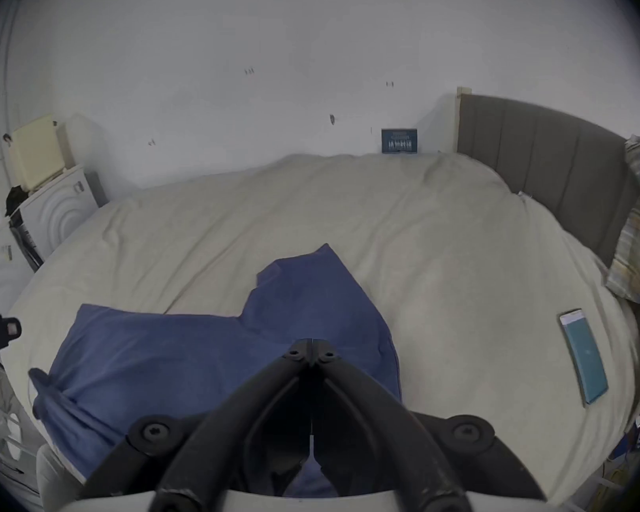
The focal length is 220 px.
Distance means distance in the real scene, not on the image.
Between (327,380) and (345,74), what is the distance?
1.053 m

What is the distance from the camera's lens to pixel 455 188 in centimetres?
53.2

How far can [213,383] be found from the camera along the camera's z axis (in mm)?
233

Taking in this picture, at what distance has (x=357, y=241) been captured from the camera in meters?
0.414

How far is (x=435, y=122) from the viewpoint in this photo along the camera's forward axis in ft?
2.748

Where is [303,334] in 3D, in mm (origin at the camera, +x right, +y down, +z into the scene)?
(-21, 99, 274)

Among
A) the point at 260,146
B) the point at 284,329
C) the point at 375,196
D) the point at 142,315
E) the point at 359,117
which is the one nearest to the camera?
the point at 284,329

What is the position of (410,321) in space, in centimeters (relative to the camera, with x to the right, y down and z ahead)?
(11.9, 8.7, 27.5)

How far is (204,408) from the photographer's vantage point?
207 millimetres

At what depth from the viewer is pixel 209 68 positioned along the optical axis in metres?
0.694

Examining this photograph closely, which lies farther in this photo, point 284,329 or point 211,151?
point 211,151

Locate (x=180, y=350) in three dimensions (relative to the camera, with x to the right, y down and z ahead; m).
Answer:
(-0.200, 0.141, 0.267)

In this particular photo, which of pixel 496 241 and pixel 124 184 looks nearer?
pixel 496 241

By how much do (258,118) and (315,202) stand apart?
2.059ft

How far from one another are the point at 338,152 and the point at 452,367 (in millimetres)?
964

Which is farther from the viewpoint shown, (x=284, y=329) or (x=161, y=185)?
(x=161, y=185)

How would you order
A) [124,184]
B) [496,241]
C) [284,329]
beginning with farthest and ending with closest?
[124,184]
[496,241]
[284,329]

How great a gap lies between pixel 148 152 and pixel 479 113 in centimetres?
160.8

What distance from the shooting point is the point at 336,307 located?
295 millimetres

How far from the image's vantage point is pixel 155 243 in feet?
1.615

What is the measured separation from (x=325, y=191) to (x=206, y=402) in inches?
22.10

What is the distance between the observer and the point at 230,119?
2.815 ft

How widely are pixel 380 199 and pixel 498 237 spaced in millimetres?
293
